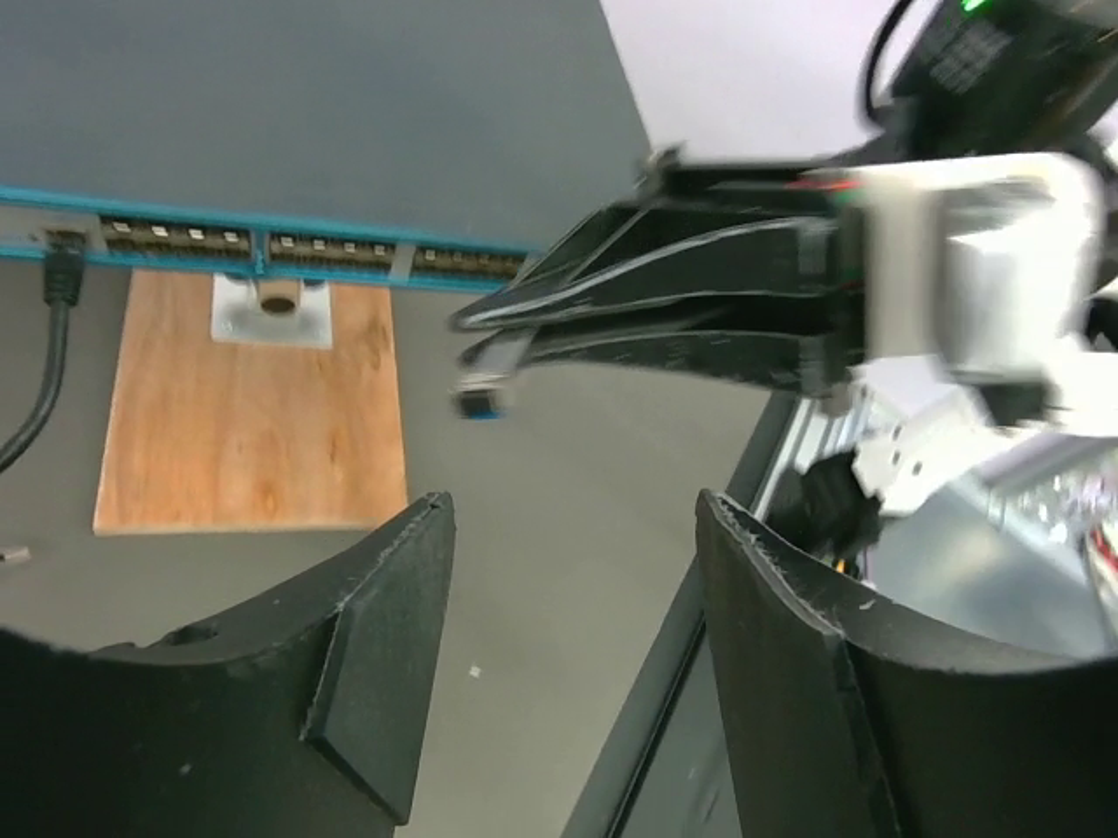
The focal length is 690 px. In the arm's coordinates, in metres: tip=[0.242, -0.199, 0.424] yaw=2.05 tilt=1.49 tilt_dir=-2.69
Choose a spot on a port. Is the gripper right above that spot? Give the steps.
Port: pixel (145, 236)
Going straight down, the gripper lands at: (367, 773)
Gap right in the picture ≈ -0.157 m
Gap up in the picture ≈ 0.166 m
Picture right, in the arm's axes = (cos(yaw), sin(yaw)) = (cos(2.05), sin(2.05)) = (-0.461, 0.887)
Picture up, in the arm's axes = (-sin(yaw), cos(yaw)) = (-0.887, -0.461)
Move = gap right × picture right + gap up × picture up = -0.157 × (-0.461, 0.887) + 0.166 × (-0.887, -0.461) = (-0.075, -0.216) m
Target = tip + move = (0.242, -0.199) + (-0.075, -0.216) = (0.167, -0.415) m
Distance to move = √((-0.075)² + (-0.216)²) = 0.229 m
Lined up (within 0.02 m)? 0.229 ≥ 0.02, so no
